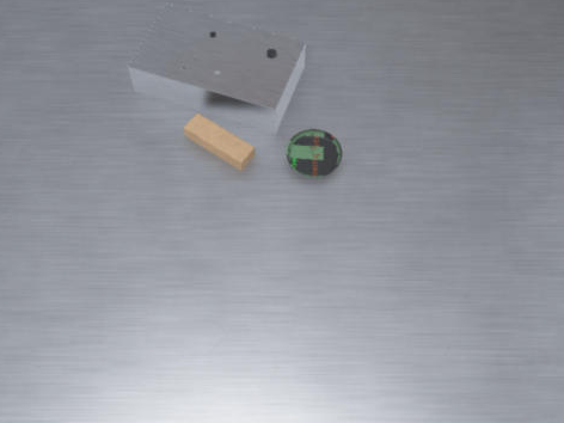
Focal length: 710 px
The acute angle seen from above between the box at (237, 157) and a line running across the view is 35 deg.
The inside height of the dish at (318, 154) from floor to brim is 0.7 cm.
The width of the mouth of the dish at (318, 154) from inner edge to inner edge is 5.0 cm.
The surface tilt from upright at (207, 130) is 90 deg.
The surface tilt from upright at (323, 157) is 90 deg.
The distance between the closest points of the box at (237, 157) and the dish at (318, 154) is 2.9 cm.
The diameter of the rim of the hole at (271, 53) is 1.2 cm.
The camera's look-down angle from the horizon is 62 deg.
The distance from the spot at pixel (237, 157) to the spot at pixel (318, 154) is 7.8 cm.
